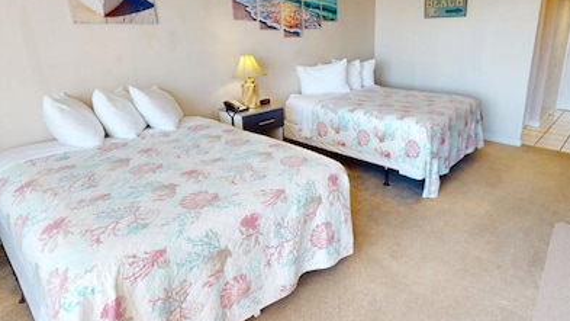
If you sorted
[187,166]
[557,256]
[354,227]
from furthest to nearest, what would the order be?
[354,227]
[187,166]
[557,256]

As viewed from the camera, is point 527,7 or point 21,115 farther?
point 527,7

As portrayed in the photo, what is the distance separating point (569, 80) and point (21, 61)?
22.4ft

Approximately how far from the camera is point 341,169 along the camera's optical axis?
204 cm

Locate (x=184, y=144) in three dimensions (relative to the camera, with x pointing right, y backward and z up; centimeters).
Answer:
(-64, -252, 13)

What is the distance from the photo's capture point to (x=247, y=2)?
11.4 feet

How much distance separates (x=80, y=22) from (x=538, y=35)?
4.56 m

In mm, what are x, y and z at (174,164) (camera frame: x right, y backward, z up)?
(-604, -2162, -10)

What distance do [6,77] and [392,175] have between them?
3.05m

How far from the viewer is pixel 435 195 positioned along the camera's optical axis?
281cm

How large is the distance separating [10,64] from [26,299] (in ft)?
5.01

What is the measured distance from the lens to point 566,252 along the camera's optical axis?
2.73 ft

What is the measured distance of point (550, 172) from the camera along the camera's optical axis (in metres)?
3.03

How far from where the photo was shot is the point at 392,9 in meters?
4.56

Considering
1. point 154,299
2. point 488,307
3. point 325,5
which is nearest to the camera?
point 154,299

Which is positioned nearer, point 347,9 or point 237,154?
point 237,154

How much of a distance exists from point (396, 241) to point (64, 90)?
262 centimetres

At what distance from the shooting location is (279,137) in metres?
3.82

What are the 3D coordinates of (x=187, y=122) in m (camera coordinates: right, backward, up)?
(-0.76, -3.03, 0.33)

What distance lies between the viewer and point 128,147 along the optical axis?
253 centimetres

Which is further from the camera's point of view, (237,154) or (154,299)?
(237,154)

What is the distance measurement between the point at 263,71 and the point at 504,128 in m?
3.00

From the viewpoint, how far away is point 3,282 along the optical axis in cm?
244
